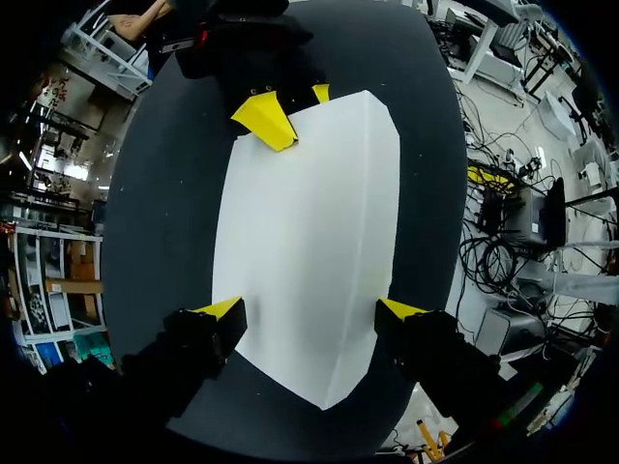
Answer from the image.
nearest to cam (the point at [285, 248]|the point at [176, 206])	the point at [285, 248]
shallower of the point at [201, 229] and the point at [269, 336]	the point at [269, 336]
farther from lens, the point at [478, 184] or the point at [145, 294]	the point at [478, 184]
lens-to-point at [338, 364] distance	8.5 cm
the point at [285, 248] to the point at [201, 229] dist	16.5 cm
